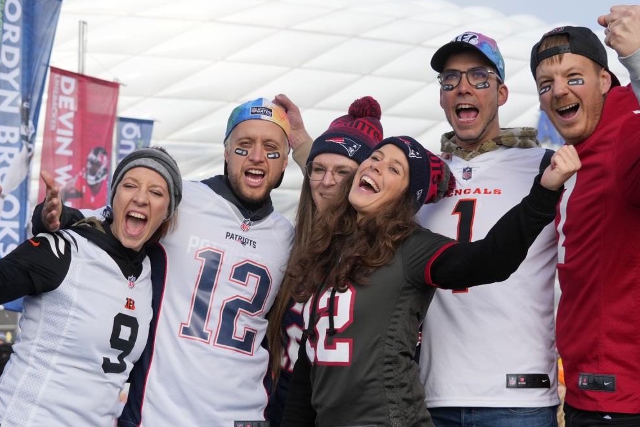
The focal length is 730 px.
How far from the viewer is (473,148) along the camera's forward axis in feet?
10.9

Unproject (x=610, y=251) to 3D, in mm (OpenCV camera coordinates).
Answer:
(1053, 139, 2649)

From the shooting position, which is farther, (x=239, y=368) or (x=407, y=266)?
(x=239, y=368)

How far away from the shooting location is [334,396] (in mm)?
2590

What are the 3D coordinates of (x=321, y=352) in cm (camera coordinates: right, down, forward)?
(1, 51, 266)

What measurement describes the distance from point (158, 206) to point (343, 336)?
98 cm

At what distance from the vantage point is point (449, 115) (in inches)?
131

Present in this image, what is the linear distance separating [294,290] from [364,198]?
1.59 feet

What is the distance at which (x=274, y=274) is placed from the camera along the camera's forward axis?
129 inches

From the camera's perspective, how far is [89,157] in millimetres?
12623

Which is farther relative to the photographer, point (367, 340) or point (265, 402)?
point (265, 402)

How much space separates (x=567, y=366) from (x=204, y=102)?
17.5m

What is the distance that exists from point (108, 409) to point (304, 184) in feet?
4.56

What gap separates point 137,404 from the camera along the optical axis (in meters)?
3.01

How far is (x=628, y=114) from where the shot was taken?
2781 mm

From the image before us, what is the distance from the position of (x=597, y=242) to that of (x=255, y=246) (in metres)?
1.45

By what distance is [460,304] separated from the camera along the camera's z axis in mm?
3024

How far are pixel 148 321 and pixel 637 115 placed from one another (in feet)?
6.84

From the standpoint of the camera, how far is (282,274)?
10.9 ft

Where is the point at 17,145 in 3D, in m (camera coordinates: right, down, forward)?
(-3.95, -0.89, 9.52)
